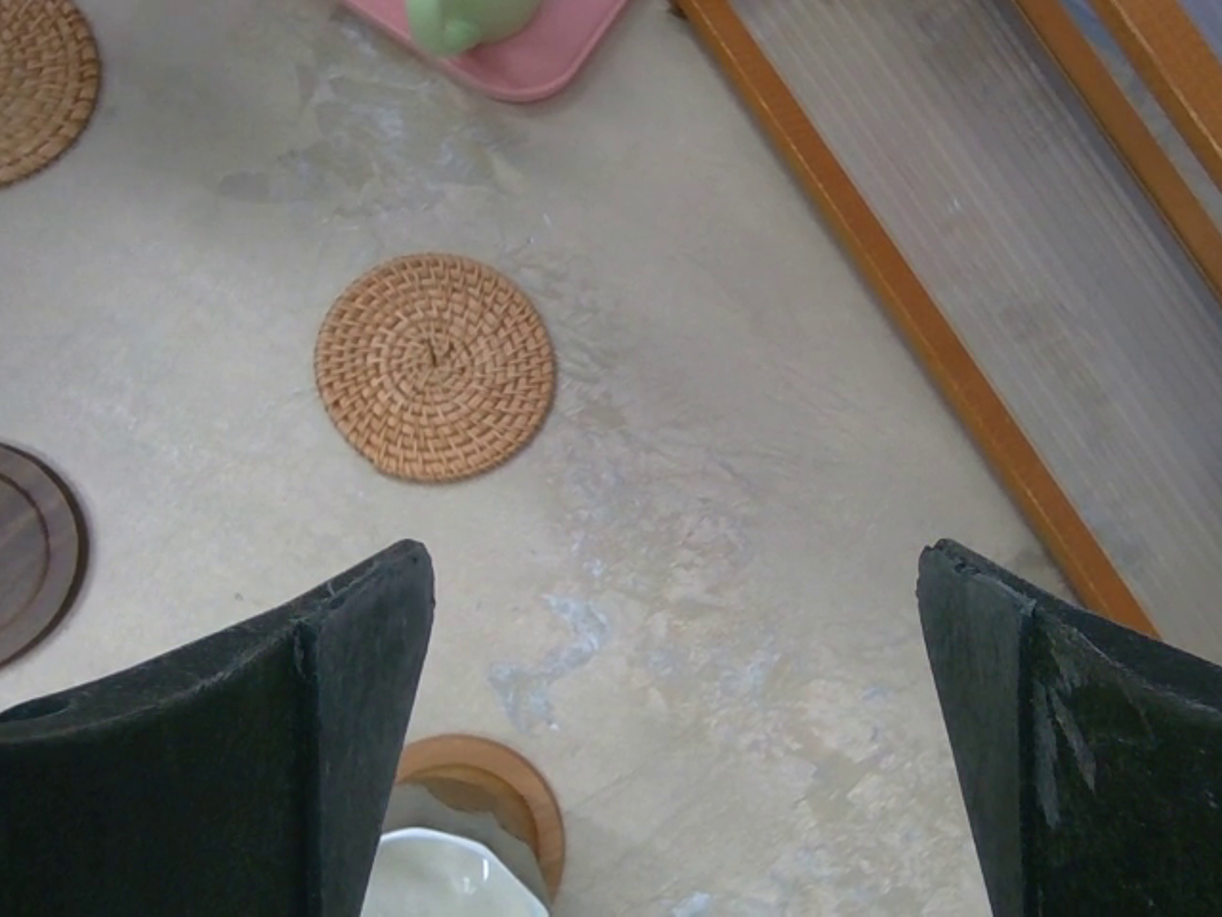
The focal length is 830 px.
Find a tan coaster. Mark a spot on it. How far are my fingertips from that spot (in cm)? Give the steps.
Where the fingertips would meet: pixel (674, 557), depth ≈ 15.0 cm
Tan coaster: pixel (434, 358), depth ≈ 35.2 cm
Ahead = object depth − fingertip depth = 35.2 − 15.0 = 20.2 cm
Right of the fingertips ≈ -10.4 cm
Down from the fingertips ≈ -6.4 cm
Total distance = √(ahead² + right² + down²) = √(20.2² + (-10.4)² + (-6.4)²) = 23.6 cm
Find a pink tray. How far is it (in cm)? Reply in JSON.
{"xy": [518, 67], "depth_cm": 38.0}
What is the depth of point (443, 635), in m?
0.34
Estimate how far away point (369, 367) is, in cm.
34.6
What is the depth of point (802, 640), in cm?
36.9
